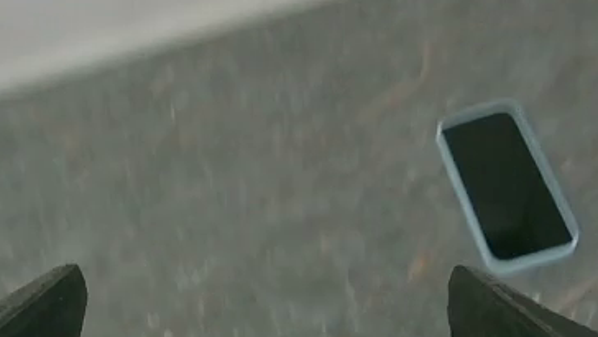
how far do the fingers have to go forward to get to the phone seen at (518, 216)
Give it in m. No need to be exact. Use a full sentence.
Along the gripper's pointing direction, the phone seen at (518, 216) lies ahead of the fingertips by 0.25 m.
Lateral offset, tool tip to the phone seen at (518, 216), in m? No need to be exact. Use a full sentence.
The arm's lateral step to align the jaws with the phone seen at (518, 216) is 0.21 m right.
